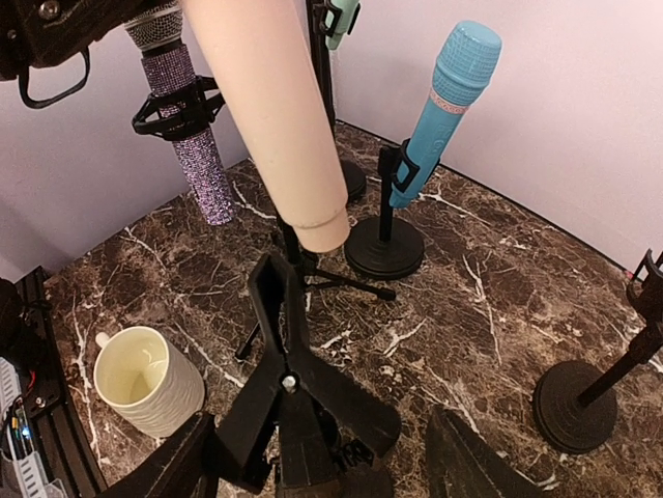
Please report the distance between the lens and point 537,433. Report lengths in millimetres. Around 294 millimeters.
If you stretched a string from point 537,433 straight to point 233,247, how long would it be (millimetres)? Around 469 millimeters.
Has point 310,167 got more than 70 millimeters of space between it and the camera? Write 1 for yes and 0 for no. 1
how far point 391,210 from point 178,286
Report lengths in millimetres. Around 309 millimeters.
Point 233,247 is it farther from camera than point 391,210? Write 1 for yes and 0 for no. 1
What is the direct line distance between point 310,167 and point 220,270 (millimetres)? Around 397 millimeters.
